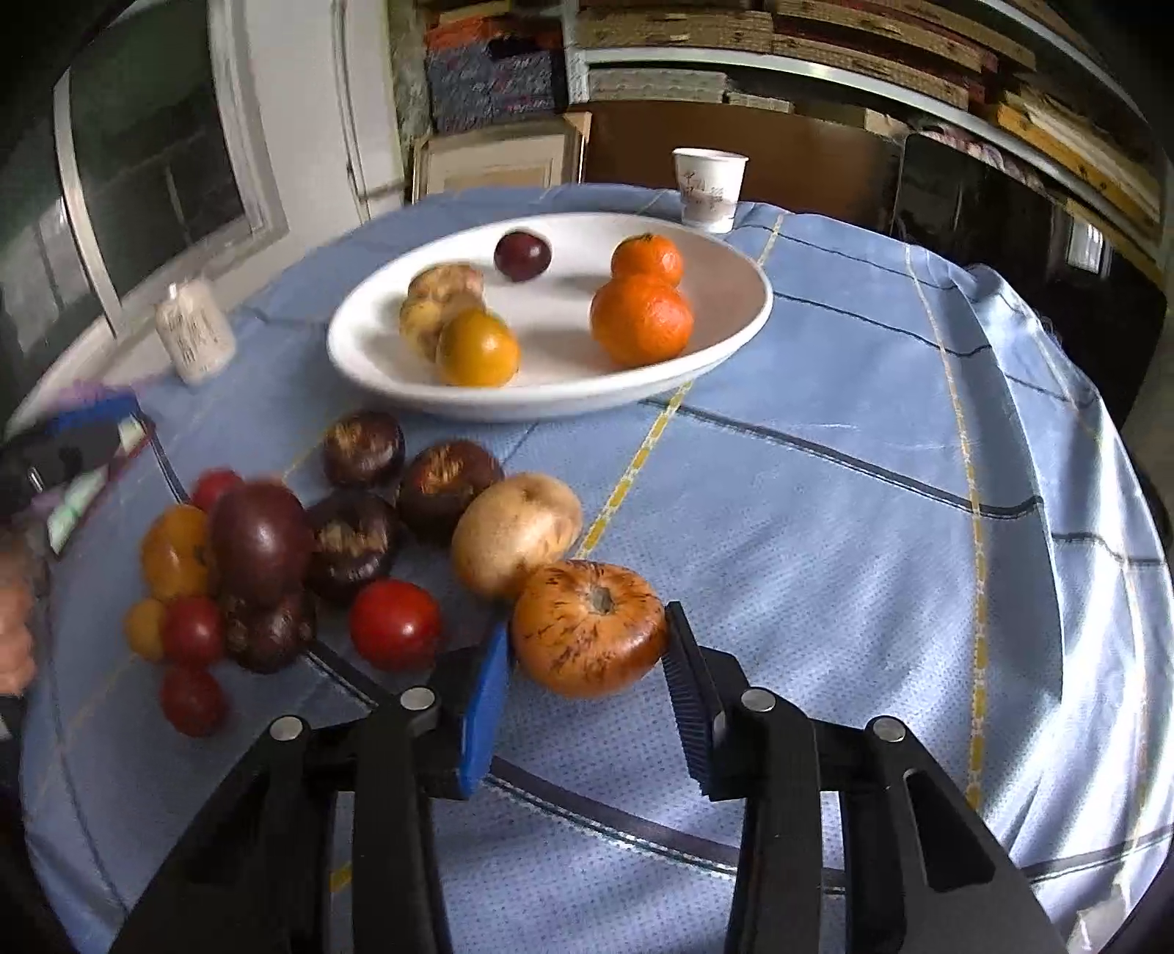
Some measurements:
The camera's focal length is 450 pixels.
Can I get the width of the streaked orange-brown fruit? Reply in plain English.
About 39 millimetres, judging by the image.
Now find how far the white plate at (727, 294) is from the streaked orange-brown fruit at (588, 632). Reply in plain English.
About 224 millimetres apart.
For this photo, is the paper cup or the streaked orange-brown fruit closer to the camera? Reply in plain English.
The streaked orange-brown fruit is closer to the camera.
